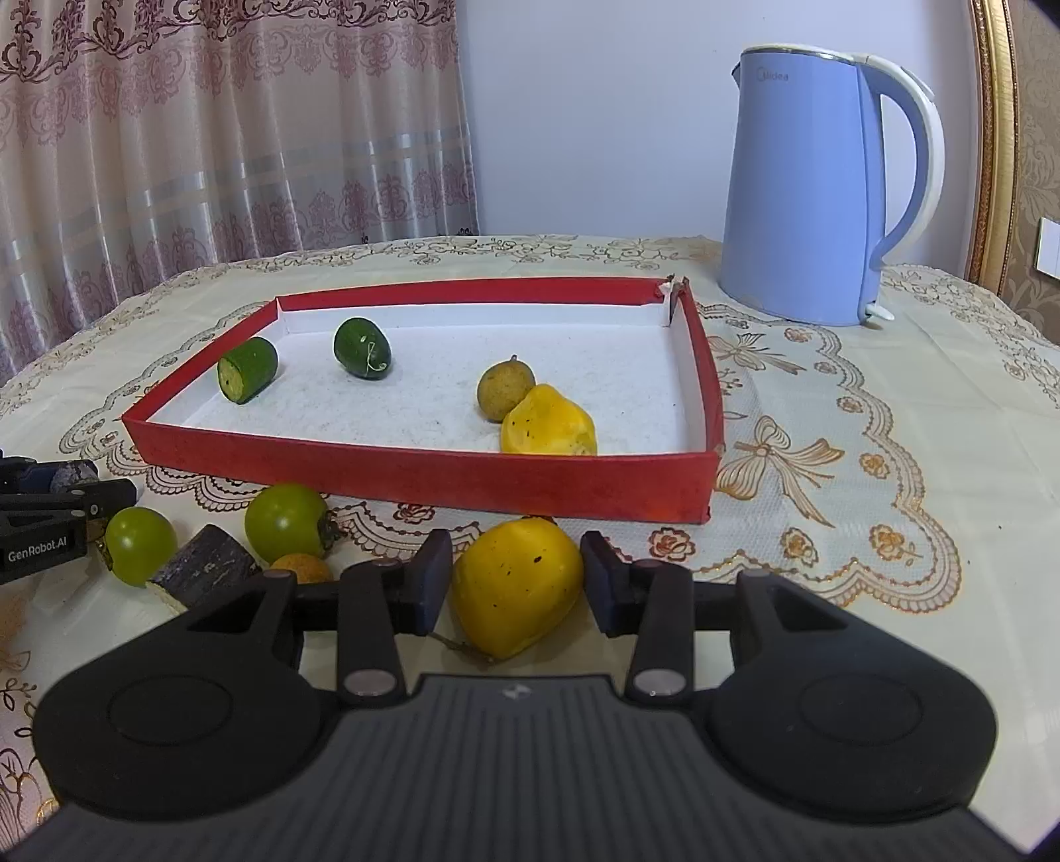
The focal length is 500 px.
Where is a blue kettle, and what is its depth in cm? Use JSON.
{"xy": [807, 243], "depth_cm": 32.1}
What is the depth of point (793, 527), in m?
0.174
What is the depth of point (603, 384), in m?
0.273
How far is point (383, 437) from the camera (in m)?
0.249
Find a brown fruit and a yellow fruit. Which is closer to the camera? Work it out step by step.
Brown fruit: pixel (505, 384), depth ≈ 23.7 cm
Yellow fruit: pixel (517, 581), depth ≈ 12.7 cm
Compare the depths: 12.7 < 23.7
Answer: yellow fruit
